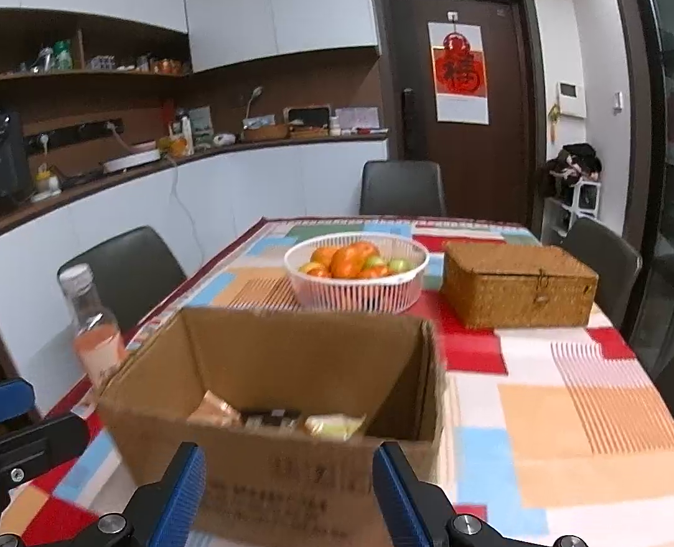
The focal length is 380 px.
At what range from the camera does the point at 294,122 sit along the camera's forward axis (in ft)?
6.88

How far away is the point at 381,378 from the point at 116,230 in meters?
1.21

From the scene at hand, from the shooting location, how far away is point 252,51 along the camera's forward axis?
5.846 ft

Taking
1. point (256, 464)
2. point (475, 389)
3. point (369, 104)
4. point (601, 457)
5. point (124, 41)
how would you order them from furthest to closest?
point (369, 104), point (124, 41), point (475, 389), point (601, 457), point (256, 464)

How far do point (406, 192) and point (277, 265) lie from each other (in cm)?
102.5

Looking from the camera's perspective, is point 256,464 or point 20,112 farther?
point 20,112

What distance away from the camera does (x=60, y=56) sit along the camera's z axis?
1.07 metres

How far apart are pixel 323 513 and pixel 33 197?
1.52 meters

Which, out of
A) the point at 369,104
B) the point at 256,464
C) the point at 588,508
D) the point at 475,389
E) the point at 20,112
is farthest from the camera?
the point at 369,104

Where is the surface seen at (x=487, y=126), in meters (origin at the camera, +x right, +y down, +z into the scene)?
(0.964, -0.965, 2.197)

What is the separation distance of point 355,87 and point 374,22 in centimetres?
46.9

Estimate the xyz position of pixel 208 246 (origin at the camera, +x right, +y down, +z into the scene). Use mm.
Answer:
(-635, -149, 1846)

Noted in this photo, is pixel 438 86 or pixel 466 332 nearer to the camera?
pixel 466 332

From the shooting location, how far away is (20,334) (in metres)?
0.77

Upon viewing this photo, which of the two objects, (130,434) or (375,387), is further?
(375,387)

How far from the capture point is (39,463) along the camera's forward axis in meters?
0.09

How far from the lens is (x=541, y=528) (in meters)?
0.25

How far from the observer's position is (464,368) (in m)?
0.48

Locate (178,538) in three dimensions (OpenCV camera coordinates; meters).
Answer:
(-0.039, 0.065, 0.073)

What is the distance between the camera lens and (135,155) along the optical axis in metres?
1.32

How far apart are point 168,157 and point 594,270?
63.72 inches

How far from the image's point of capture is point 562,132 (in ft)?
6.38

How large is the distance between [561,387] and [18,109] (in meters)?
1.86
